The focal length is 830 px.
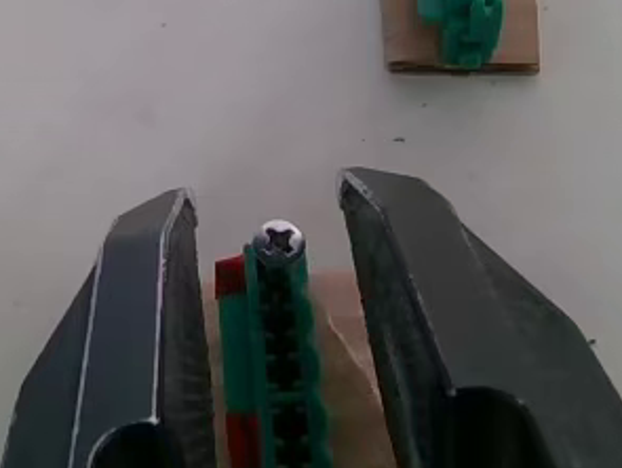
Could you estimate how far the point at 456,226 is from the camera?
8.7cm

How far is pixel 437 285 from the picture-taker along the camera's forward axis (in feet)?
0.250

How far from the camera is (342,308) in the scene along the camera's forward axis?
116 mm

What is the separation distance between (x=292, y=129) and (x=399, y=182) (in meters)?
0.039

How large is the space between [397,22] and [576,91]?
0.031 meters

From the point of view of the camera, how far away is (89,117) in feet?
0.434

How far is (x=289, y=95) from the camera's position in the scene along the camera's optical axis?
13.5 centimetres

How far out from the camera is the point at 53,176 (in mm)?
127

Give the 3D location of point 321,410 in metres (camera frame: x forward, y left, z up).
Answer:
(0.101, -0.001, -0.021)

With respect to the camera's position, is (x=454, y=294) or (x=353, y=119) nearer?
(x=454, y=294)

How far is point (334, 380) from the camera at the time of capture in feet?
0.362

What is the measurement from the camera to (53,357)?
0.072 m

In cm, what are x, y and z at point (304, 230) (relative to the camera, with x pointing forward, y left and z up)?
(12.4, 0.1, 0.1)

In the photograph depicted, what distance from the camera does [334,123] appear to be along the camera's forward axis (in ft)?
0.435

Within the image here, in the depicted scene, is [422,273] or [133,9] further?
[133,9]

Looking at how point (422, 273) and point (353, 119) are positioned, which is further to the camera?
point (353, 119)

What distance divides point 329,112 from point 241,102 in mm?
15

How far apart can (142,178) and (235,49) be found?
0.029m

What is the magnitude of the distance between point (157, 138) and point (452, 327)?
0.238 ft

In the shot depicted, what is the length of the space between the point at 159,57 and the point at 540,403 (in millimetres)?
94

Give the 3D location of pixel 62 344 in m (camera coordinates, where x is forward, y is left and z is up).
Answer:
(0.073, 0.022, -0.010)
